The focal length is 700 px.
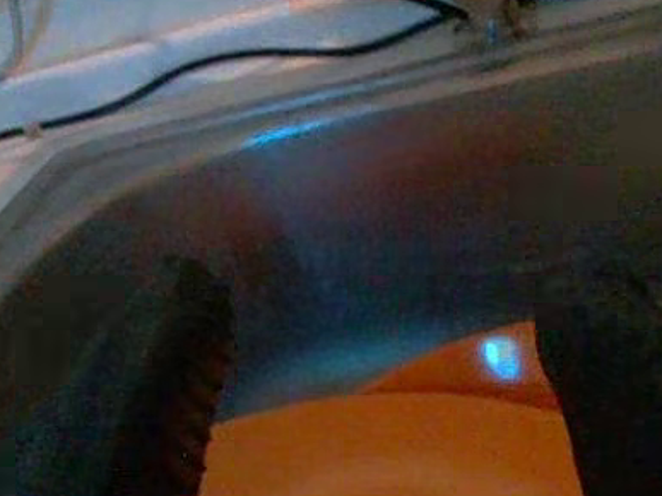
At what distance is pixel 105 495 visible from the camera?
0.201 ft

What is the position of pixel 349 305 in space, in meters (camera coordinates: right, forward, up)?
(0.011, 0.407, -0.034)

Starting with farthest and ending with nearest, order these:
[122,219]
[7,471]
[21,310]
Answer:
[122,219]
[21,310]
[7,471]

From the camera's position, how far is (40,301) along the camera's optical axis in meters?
0.313

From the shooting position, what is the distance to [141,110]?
1.456 feet

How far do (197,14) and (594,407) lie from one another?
16.28 inches

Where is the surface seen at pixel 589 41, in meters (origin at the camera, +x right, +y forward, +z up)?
(0.131, 0.343, 0.105)

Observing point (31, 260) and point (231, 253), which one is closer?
point (31, 260)

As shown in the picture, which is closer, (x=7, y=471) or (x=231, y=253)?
(x=7, y=471)

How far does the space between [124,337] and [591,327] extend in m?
0.056

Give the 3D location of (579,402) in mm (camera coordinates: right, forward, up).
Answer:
(32, 87, -20)

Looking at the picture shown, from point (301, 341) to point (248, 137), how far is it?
0.412 feet

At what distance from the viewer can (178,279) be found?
0.303 ft

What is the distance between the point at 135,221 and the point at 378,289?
0.467 ft

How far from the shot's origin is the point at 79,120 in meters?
0.459

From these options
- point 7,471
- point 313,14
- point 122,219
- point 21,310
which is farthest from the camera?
point 313,14

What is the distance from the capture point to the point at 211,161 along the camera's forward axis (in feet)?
1.216

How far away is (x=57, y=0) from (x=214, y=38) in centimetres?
10.3

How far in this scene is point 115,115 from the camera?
1.477 feet

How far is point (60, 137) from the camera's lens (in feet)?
1.475

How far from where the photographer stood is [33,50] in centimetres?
45.7

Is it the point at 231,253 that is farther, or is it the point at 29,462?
the point at 231,253
